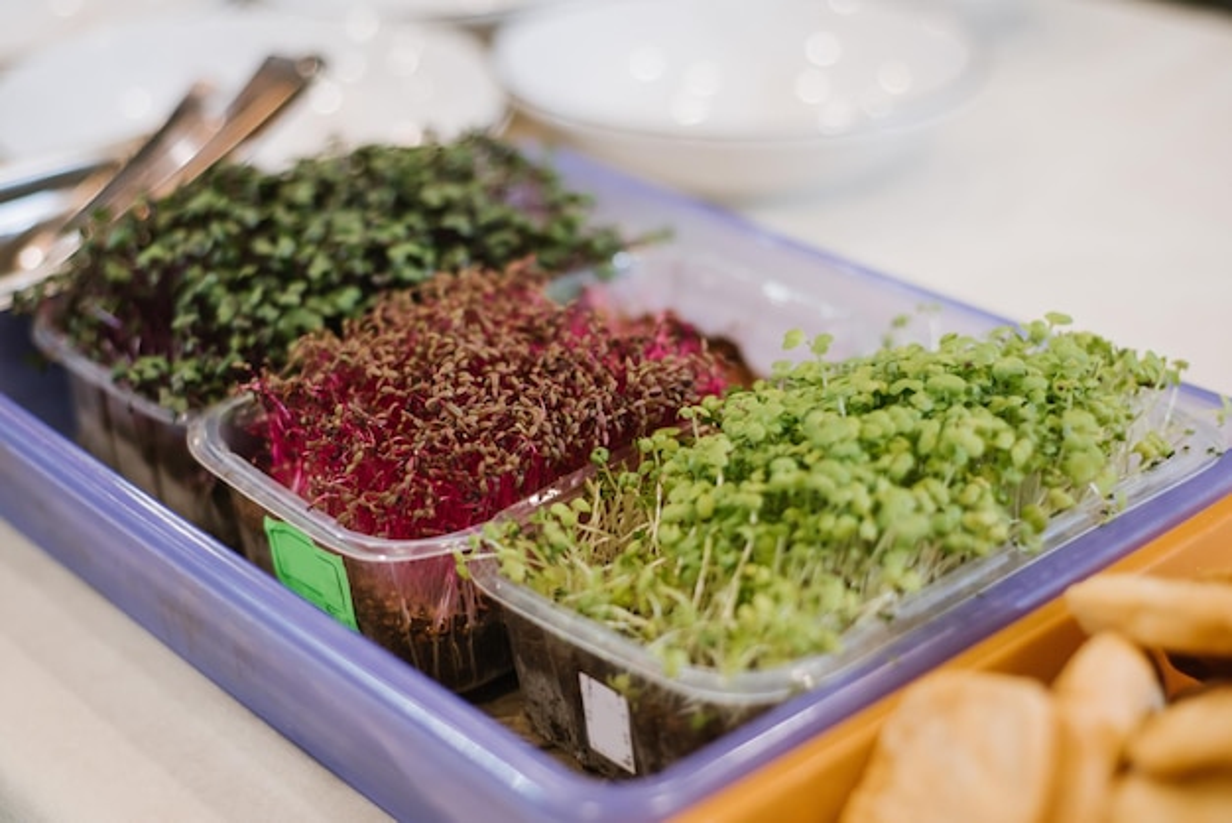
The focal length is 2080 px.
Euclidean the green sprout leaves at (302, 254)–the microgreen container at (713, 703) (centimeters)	22.1
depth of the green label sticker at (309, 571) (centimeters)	49.8
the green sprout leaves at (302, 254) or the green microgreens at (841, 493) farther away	green sprout leaves
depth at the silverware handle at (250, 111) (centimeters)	64.6
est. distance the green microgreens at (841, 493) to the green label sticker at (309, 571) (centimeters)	14.1
